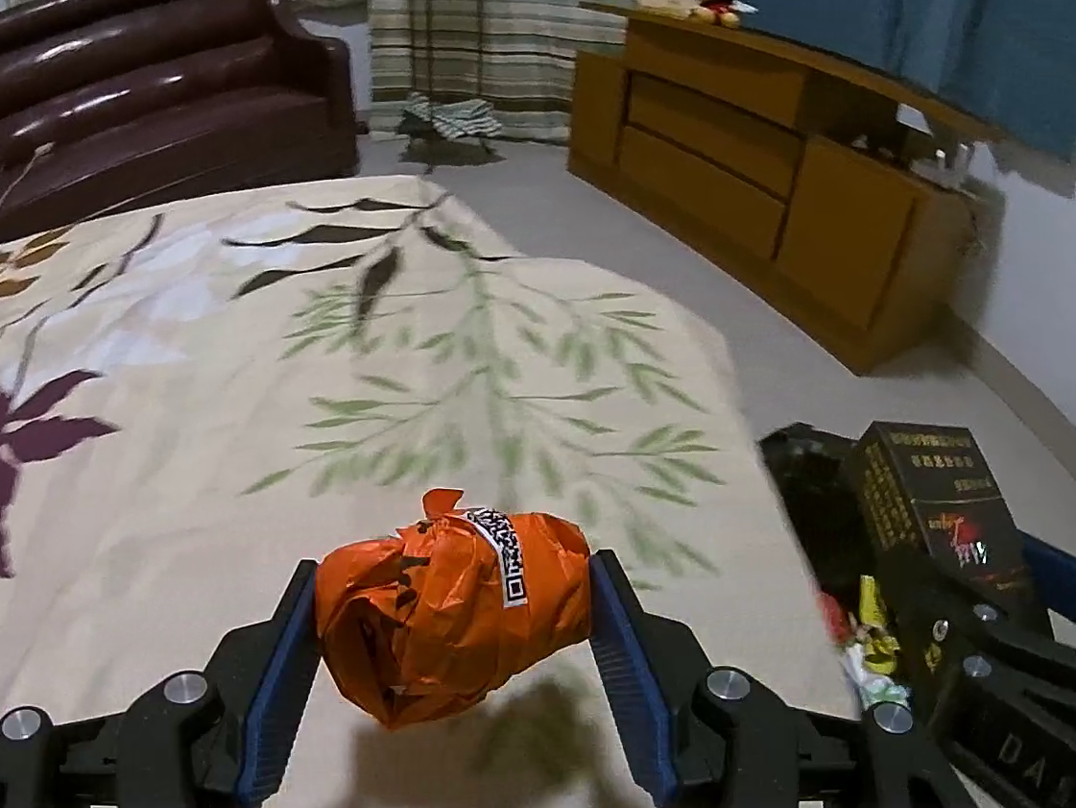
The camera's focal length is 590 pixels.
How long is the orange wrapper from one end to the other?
0.054 m

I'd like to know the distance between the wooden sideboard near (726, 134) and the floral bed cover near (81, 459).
1.607 m

